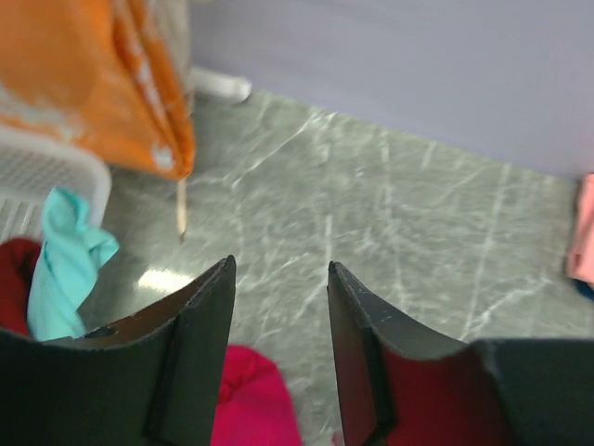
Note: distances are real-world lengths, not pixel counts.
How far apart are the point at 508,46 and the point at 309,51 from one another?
0.232 metres

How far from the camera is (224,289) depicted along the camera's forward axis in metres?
0.128

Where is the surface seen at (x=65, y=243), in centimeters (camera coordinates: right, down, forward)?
(-20.1, 1.6, 31.4)

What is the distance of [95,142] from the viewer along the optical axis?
347mm

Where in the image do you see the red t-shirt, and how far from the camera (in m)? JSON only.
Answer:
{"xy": [246, 400], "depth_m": 0.381}

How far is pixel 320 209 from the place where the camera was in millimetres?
525

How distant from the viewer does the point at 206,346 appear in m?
0.105

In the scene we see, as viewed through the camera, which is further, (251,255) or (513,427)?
(251,255)

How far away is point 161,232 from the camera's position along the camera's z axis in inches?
18.23

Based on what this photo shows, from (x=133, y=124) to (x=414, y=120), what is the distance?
1.397ft

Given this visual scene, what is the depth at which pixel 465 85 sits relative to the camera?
1.569 ft

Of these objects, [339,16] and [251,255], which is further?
[251,255]

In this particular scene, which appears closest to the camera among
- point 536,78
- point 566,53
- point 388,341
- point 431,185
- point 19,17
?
point 388,341

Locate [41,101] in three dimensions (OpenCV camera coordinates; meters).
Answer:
(-0.216, -0.105, 0.305)

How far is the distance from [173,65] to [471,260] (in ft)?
1.657

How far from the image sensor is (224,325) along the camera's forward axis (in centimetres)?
12.8

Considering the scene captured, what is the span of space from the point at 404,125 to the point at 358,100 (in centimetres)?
9.3

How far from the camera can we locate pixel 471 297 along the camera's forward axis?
1.825 feet
